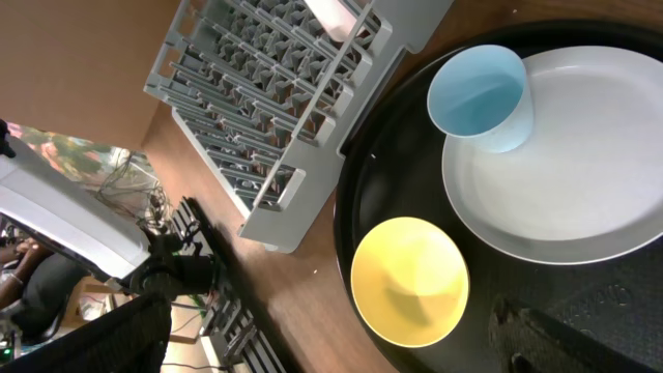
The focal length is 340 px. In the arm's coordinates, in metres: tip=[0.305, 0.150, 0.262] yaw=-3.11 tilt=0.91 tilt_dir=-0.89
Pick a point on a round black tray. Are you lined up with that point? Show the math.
Round black tray: at (602, 295)
Spot straight below the gripper: (513, 284)
Offset right in the image ≈ 0.063 m
Offset up in the image ≈ -0.007 m
Image right, in the arm's axes = (cos(yaw), sin(yaw)) = (cos(-3.11), sin(-3.11)) = (-1.000, -0.032)
Image up, in the arm's axes = (-sin(yaw), cos(yaw)) = (0.032, -1.000)
Move = offset right × image right + offset up × image up = 0.063 × (-1.000, -0.032) + (-0.007) × (0.032, -1.000) = (-0.063, 0.005) m
Target = tip + move = (0.305, 0.150) + (-0.063, 0.005) = (0.242, 0.155) m
Distance to move = √((-0.063)² + 0.005²) = 0.063 m
Lined up (within 0.02 m)? 0.063 ≥ 0.02, so no
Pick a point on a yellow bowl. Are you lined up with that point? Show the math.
Yellow bowl: at (408, 278)
Spot straight below the gripper: (513, 284)
Offset right in the image ≈ -0.101 m
Offset up in the image ≈ 0.004 m
Image right, in the arm's axes = (cos(yaw), sin(yaw)) = (cos(-3.11), sin(-3.11)) = (-1.000, -0.032)
Image up, in the arm's axes = (-sin(yaw), cos(yaw)) = (0.032, -1.000)
Move = offset right × image right + offset up × image up = -0.101 × (-1.000, -0.032) + 0.004 × (0.032, -1.000) = (0.101, -0.001) m
Target = tip + move = (0.305, 0.150) + (0.101, -0.001) = (0.406, 0.149) m
Distance to move = √(0.101² + (-0.001)²) = 0.101 m
Lined up (within 0.02 m)? 0.101 ≥ 0.02, so no
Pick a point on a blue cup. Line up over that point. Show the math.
Blue cup: at (480, 97)
Spot straight below the gripper: (513, 284)
Offset right in the image ≈ -0.002 m
Offset up in the image ≈ 0.170 m
Image right, in the arm's axes = (cos(yaw), sin(yaw)) = (cos(-3.11), sin(-3.11)) = (-1.000, -0.032)
Image up, in the arm's axes = (-sin(yaw), cos(yaw)) = (0.032, -1.000)
Move = offset right × image right + offset up × image up = -0.002 × (-1.000, -0.032) + 0.170 × (0.032, -1.000) = (0.007, -0.170) m
Target = tip + move = (0.305, 0.150) + (0.007, -0.170) = (0.312, -0.020) m
Distance to move = √(0.007² + (-0.170)²) = 0.170 m
Lined up before moving (within 0.02 m)? 0.170 ≥ 0.02, so no
